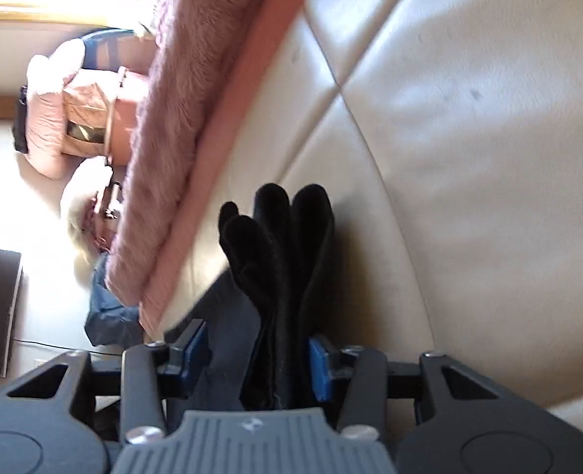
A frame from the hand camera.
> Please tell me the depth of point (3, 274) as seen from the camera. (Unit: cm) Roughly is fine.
Roughly 149 centimetres.
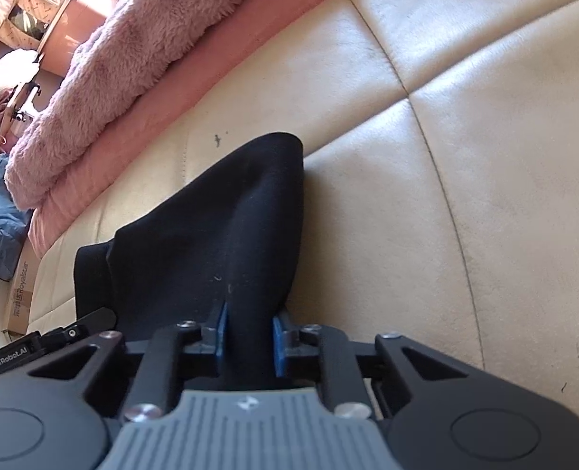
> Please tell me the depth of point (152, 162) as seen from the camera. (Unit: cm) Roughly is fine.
Roughly 37 centimetres.
